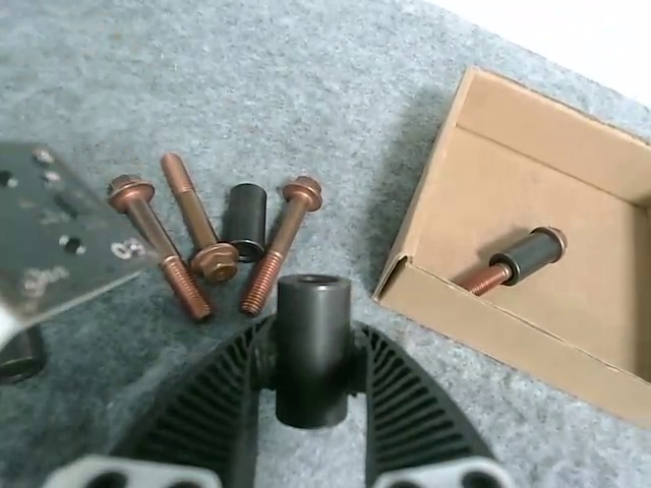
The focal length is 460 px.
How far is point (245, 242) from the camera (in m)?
0.20
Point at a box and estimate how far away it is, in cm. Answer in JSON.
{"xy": [427, 295], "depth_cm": 18.8}
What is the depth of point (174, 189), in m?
0.21
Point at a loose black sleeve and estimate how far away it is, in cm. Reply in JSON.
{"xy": [245, 218], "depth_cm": 20.2}
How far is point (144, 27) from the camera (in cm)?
27.5
